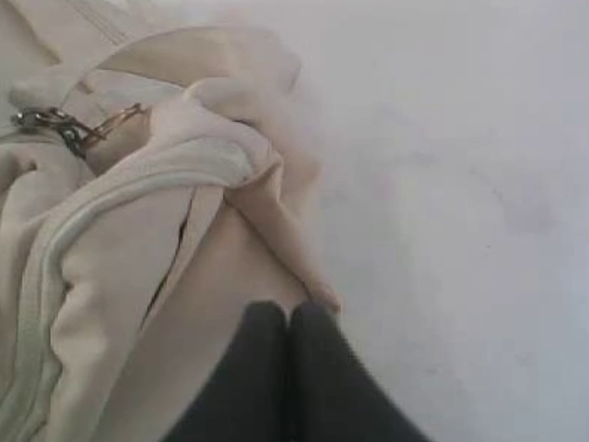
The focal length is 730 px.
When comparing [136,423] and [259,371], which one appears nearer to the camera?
[259,371]

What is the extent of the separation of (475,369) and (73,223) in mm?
168

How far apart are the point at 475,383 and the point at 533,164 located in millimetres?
153

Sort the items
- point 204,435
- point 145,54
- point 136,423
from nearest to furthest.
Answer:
point 204,435, point 136,423, point 145,54

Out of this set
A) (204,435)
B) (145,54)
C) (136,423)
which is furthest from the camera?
(145,54)

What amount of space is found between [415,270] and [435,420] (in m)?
0.08

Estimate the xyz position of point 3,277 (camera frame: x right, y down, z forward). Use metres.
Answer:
(-0.086, 0.017, 0.218)

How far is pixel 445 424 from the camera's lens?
0.908 ft

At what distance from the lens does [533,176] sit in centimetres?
38.9

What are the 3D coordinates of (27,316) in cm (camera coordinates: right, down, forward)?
(-7.7, 2.7, 21.4)

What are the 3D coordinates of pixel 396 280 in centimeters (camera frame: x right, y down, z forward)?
(4.6, 2.6, 33.3)

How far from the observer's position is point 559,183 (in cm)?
38.4

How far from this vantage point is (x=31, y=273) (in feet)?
0.70

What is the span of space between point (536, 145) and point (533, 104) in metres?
0.04

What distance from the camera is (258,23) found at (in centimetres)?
54.1

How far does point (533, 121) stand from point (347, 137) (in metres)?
0.11

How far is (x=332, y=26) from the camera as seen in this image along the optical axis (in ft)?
1.75

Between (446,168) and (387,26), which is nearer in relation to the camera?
(446,168)

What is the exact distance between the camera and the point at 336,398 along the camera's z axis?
0.09m

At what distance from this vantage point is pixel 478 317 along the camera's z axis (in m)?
0.32

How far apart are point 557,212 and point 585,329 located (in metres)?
0.08

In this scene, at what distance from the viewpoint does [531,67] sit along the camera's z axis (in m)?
0.48

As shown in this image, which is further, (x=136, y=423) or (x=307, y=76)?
(x=307, y=76)
